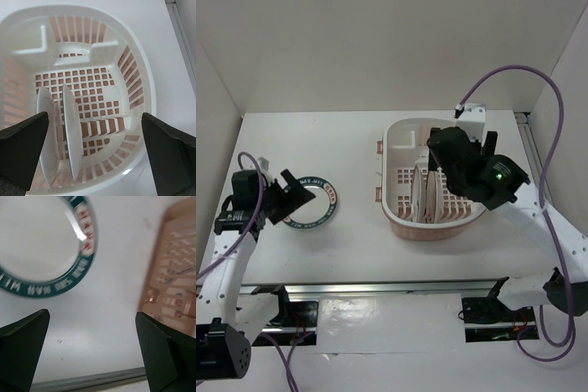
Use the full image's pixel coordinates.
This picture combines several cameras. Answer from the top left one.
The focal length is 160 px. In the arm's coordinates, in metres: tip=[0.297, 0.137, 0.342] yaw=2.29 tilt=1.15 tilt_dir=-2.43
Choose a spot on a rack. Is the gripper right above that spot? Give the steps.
Rack: at (72, 10)
Where the gripper would land: (94, 132)
Gap right in the image ~ -0.059 m
Gap up in the image ~ 0.274 m
Image right, in the arm's axes = (cos(yaw), sin(yaw)) = (cos(2.29), sin(2.29)) = (-0.659, 0.752)
Image up, in the arm's axes = (-sin(yaw), cos(yaw)) = (-0.752, -0.659)
Move = gap right * image right + gap up * image up = -0.059 * (-0.659, 0.752) + 0.274 * (-0.752, -0.659) = (-0.167, -0.225) m
Goal = tip + move = (0.297, 0.137) + (-0.167, -0.225) = (0.130, -0.088) m
Length of the move = sqrt((-0.167)**2 + (-0.225)**2) = 0.280 m
Lined up (within 0.02 m)? 0.280 >= 0.02, so no
